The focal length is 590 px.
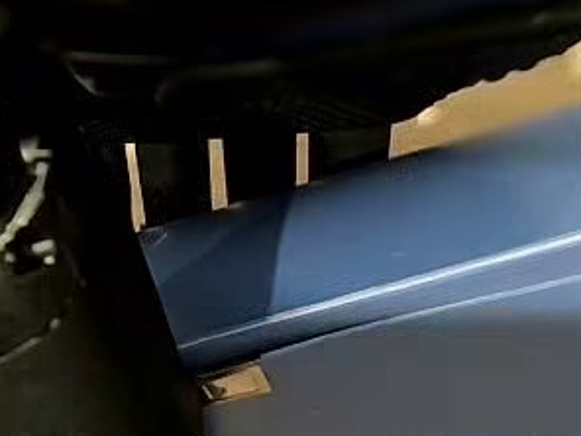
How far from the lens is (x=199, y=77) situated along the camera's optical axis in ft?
0.204

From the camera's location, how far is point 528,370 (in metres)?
0.075

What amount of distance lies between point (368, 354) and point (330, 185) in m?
0.025

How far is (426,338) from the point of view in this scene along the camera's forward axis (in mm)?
71

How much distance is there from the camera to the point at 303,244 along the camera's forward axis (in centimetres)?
7.6

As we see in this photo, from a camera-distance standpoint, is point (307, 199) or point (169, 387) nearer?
point (169, 387)

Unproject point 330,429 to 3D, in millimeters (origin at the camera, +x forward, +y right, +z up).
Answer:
(78, 5, -28)

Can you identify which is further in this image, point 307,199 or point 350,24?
point 307,199

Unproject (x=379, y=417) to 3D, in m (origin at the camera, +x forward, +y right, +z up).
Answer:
(0.077, 0.011, -0.026)

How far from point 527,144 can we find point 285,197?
0.098ft

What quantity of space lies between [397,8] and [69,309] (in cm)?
4.1

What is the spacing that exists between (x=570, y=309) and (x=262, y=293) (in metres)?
0.034

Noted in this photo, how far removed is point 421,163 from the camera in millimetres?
83

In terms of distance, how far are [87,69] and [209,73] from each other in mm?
12

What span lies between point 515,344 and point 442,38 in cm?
3.5

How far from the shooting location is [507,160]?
77 mm

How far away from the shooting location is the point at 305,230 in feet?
0.256

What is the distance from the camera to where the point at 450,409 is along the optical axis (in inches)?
3.07

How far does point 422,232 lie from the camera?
7.2 centimetres

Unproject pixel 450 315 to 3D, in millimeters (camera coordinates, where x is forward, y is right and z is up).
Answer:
(69, 17, -11)
